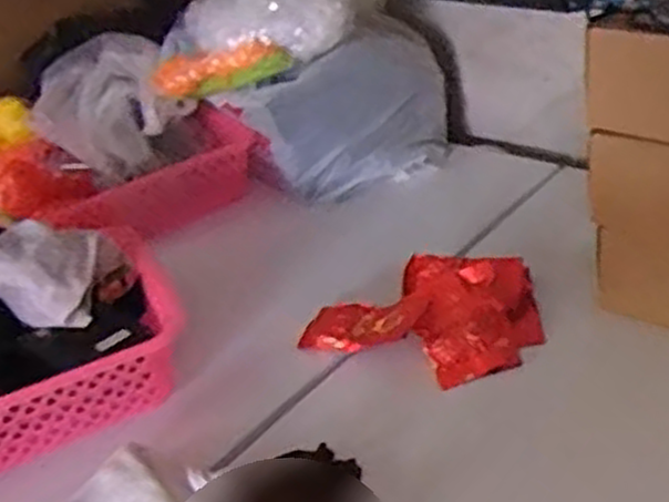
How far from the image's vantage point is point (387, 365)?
0.71 meters

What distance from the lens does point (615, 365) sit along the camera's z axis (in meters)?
0.65

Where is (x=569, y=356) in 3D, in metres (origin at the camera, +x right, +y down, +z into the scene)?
(0.190, 0.085, 0.674)

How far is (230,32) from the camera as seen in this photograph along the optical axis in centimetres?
92.8

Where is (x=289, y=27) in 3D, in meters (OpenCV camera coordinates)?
(-0.041, -0.225, 0.893)

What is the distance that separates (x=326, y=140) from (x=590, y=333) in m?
0.40

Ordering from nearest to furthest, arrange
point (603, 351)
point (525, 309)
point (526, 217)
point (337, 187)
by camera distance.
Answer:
point (603, 351)
point (525, 309)
point (526, 217)
point (337, 187)

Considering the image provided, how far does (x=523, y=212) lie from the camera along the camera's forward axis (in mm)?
904

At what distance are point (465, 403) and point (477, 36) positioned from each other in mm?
557

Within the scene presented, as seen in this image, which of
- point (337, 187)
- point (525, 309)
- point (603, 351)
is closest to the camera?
point (603, 351)

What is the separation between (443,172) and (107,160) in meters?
0.37

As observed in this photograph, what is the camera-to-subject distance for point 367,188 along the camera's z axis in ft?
3.25

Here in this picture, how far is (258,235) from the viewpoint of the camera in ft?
3.28

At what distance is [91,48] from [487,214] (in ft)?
1.68

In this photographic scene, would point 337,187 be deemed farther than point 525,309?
Yes

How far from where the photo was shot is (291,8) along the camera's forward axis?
88.7 cm

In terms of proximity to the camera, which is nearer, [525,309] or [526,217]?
[525,309]

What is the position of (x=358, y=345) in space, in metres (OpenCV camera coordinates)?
(0.023, 0.080, 0.742)

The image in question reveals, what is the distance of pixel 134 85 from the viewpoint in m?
1.05

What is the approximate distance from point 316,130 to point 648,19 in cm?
43.4

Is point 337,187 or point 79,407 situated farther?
point 337,187

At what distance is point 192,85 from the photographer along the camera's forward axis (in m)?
0.97

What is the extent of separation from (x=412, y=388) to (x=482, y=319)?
3.33 inches
